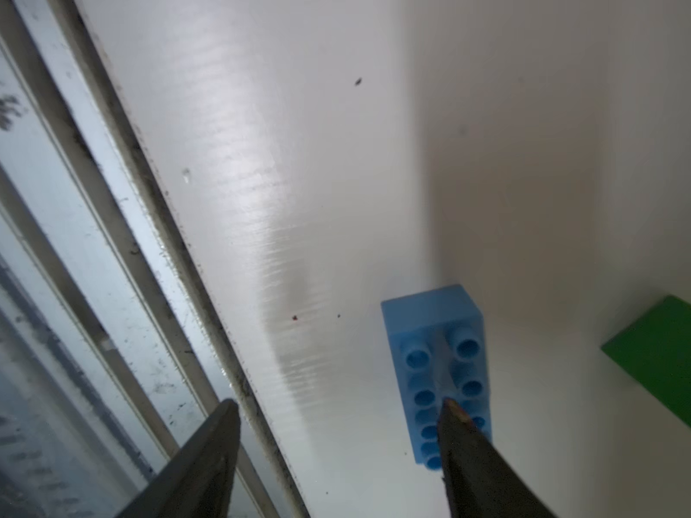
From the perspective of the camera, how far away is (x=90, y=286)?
4.07 inches

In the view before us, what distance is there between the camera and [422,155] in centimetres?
9.3

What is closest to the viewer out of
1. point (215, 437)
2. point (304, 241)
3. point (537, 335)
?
point (215, 437)

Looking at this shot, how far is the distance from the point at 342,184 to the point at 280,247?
0.098 feet

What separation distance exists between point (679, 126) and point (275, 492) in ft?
0.71

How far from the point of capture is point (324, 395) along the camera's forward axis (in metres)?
0.13

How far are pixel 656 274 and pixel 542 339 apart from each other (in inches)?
1.82

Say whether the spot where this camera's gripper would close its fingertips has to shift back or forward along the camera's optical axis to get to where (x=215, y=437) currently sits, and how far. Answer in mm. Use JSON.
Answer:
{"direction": "back", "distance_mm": 17}

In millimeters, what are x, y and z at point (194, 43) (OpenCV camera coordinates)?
(-42, -55, 78)

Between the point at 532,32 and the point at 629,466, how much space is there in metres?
0.21

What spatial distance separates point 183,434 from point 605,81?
0.20 metres

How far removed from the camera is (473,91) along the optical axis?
0.09 meters

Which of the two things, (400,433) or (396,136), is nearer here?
(396,136)

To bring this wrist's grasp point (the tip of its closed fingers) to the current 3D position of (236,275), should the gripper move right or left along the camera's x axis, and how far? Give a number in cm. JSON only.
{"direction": "left", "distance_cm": 3.7}

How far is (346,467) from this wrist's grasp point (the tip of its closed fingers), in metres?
0.07

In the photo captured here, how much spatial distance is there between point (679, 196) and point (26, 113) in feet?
0.69

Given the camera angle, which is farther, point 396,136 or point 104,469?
point 104,469

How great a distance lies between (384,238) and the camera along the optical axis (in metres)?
0.10

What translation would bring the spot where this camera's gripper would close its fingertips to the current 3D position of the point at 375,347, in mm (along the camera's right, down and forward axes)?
(15, -15, 25)

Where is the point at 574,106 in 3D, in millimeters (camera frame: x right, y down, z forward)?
(69, -43, 90)

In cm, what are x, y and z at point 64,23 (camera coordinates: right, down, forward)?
(-7.6, -5.9, 7.5)

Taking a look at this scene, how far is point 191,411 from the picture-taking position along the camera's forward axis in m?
0.13

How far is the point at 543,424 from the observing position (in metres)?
0.14

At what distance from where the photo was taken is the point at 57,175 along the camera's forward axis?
0.289 ft

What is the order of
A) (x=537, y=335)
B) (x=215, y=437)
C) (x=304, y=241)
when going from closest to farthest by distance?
(x=215, y=437)
(x=304, y=241)
(x=537, y=335)

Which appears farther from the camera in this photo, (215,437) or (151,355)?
(151,355)

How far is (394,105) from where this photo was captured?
3.41 inches
